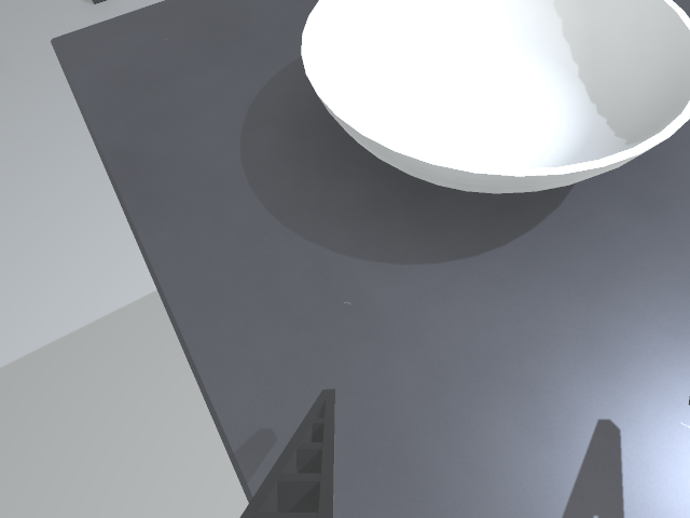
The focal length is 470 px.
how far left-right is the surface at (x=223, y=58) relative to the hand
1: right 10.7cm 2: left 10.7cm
2
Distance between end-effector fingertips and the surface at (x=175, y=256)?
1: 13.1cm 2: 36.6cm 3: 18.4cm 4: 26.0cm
1
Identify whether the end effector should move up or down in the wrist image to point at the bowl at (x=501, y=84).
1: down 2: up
2
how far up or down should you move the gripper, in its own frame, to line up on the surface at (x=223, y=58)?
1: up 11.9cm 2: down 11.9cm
1
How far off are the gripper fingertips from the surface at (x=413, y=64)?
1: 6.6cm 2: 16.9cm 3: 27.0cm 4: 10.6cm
2
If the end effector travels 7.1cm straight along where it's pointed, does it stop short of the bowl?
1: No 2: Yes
2
